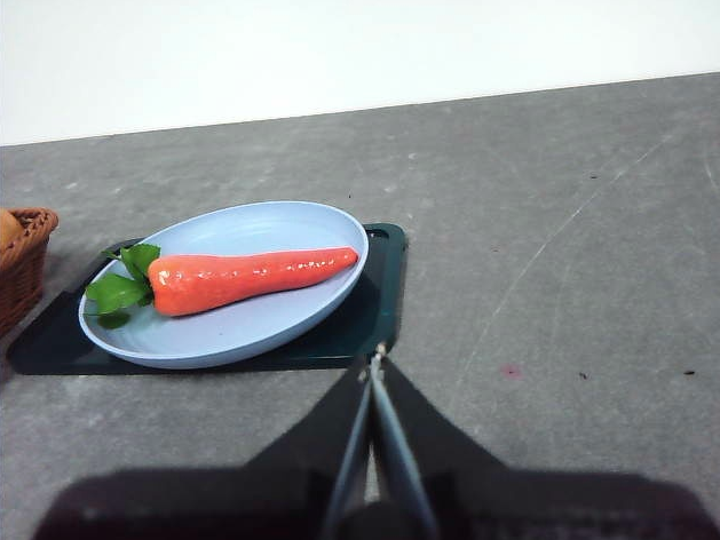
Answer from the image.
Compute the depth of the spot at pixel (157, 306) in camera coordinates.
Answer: 34.6 centimetres
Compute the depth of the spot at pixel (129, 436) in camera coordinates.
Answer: 28.8 centimetres
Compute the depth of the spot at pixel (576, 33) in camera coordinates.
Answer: 65.1 centimetres
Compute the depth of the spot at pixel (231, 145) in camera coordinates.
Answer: 68.8 centimetres
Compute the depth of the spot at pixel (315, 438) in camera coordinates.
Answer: 8.7 centimetres
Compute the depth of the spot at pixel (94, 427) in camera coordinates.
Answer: 29.8 centimetres
